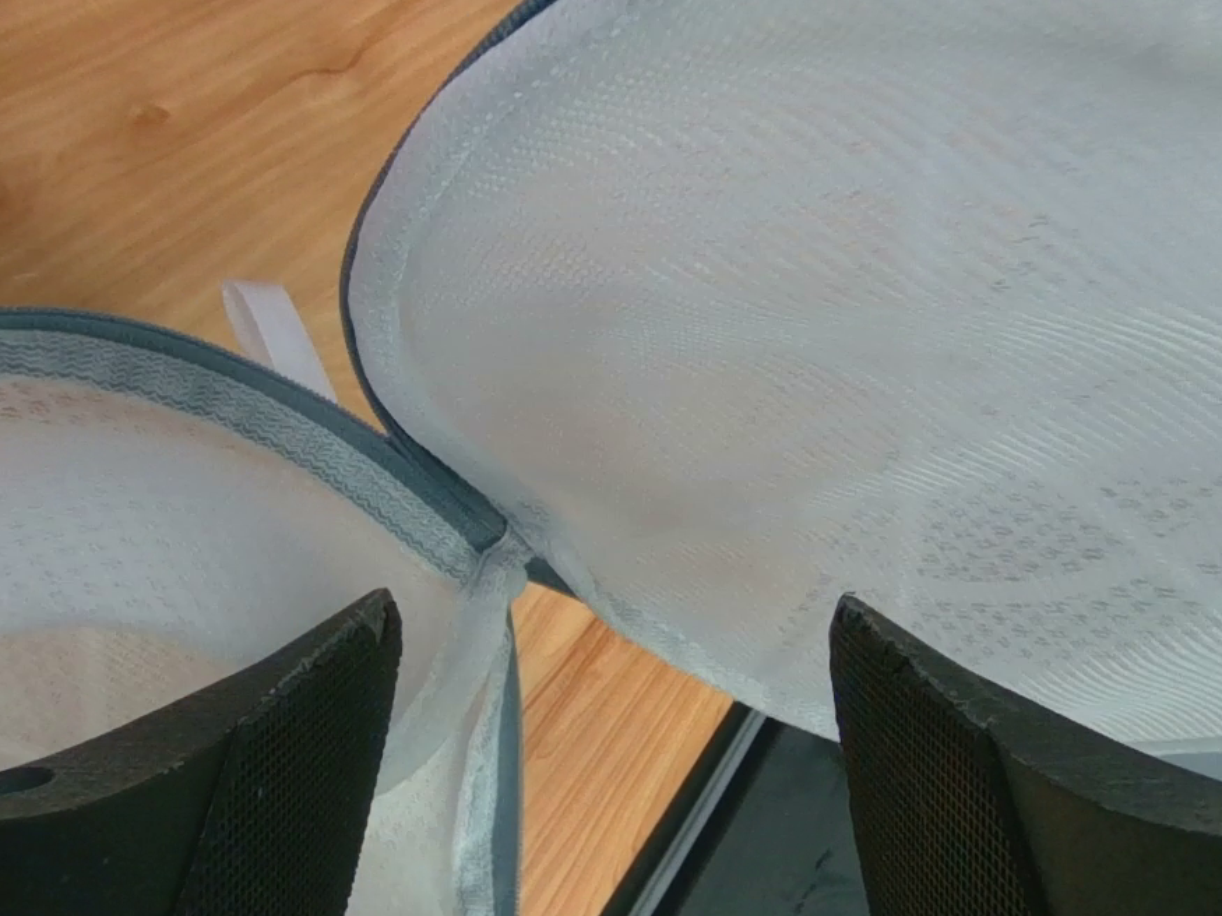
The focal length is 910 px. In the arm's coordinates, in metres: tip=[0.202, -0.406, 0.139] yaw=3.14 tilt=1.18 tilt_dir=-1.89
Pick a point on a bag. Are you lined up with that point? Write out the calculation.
Bag: at (997, 404)
Going straight down, the gripper lands at: (335, 643)
Error right in the image ≈ 0.031 m
Error up in the image ≈ 0.030 m
Image right, in the arm's axes = (cos(yaw), sin(yaw)) = (cos(3.14), sin(3.14)) = (-1.000, 0.002)
Image up, in the arm's axes = (-sin(yaw), cos(yaw)) = (-0.002, -1.000)
Move = error right × image right + error up × image up = 0.031 × (-1.000, 0.002) + 0.030 × (-0.002, -1.000) = (-0.031, -0.030) m
Goal = tip + move = (0.202, -0.406) + (-0.031, -0.030) = (0.171, -0.436) m
Distance to move = √((-0.031)² + (-0.030)²) = 0.043 m
Lined up (within 0.02 m)? 0.043 ≥ 0.02, so no
